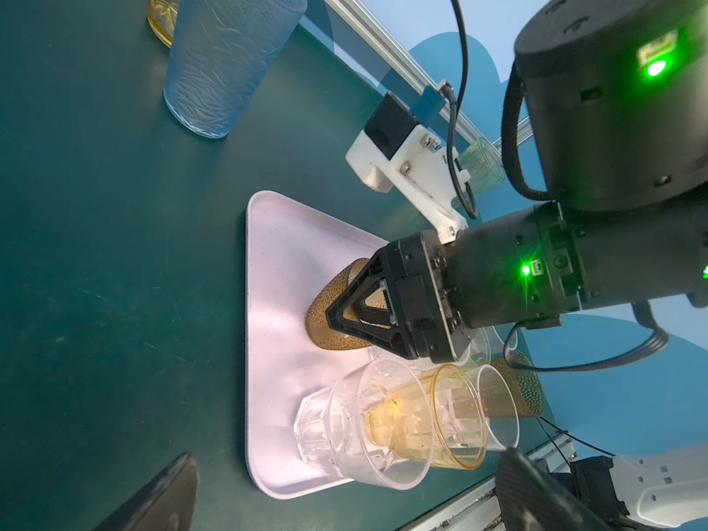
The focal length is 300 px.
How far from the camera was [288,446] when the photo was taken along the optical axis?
227 millimetres

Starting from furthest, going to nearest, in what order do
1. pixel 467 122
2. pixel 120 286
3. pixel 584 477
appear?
pixel 467 122, pixel 584 477, pixel 120 286

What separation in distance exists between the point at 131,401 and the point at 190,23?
9.87 inches

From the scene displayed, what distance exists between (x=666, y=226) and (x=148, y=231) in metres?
0.306

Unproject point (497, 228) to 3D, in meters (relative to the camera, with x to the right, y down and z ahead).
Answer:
(0.087, -0.020, 0.186)

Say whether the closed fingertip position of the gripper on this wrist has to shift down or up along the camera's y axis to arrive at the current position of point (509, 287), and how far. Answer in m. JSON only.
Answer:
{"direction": "up", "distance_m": 0.045}

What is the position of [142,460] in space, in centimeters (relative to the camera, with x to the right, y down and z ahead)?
(-12.8, 11.0, 16.8)

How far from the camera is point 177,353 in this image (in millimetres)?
204

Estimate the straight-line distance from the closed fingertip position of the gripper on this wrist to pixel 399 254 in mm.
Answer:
118

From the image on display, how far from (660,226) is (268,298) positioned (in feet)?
0.839

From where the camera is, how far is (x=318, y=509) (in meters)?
0.224

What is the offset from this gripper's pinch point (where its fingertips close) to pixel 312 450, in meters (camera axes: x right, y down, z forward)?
(-0.031, 0.083, 0.141)

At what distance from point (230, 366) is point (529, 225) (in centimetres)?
22.4

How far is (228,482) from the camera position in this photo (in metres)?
0.191

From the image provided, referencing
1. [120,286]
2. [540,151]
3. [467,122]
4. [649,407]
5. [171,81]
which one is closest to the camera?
[540,151]

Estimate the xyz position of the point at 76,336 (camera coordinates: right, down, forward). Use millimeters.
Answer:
(-168, 40, 172)

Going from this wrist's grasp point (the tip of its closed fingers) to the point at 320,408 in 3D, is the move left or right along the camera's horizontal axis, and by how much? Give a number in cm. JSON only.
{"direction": "left", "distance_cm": 2.5}

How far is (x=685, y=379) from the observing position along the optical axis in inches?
22.21

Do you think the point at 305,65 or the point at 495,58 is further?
the point at 495,58

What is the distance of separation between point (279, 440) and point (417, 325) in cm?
14.4

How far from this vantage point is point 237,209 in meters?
0.288

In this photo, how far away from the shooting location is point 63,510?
13.9cm

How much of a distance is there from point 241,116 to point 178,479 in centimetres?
35.3

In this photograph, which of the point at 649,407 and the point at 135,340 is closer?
the point at 135,340

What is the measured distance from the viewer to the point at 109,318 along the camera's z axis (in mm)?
187

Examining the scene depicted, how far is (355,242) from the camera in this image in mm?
393

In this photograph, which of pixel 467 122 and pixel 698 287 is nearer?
pixel 698 287
